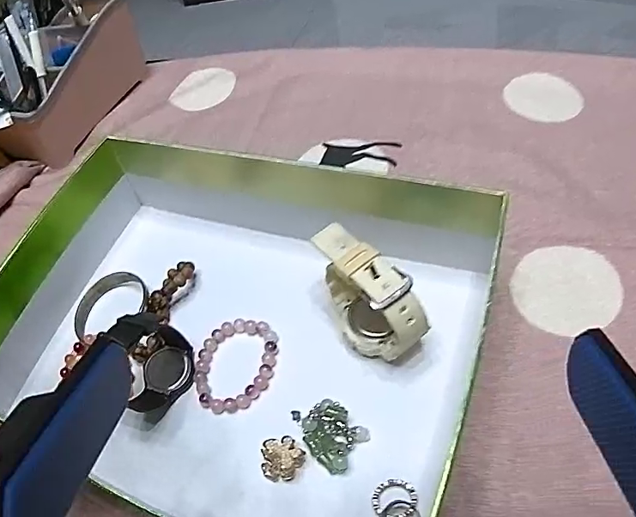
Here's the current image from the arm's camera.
Between the gold flower brooch at (282, 458) and the pink organizer at (76, 84), the lens is nearest to the gold flower brooch.
Between the green-walled box at (33, 230) and the cream watch at (372, 294), the lens is nearest to the cream watch.
Between pixel (405, 265) and the green jade pendant at (334, 432), the lens is nearest to the green jade pendant at (334, 432).
Between pixel (201, 16) and the black watch at (162, 372), the lens is nearest to the black watch at (162, 372).
Between pixel (237, 324) and pixel (464, 85), the lens is nearest to pixel (237, 324).
Between pixel (150, 353) and pixel (607, 385), the lens is nearest to pixel (607, 385).
Pixel (323, 301) has a depth from the camera of 0.328 metres.
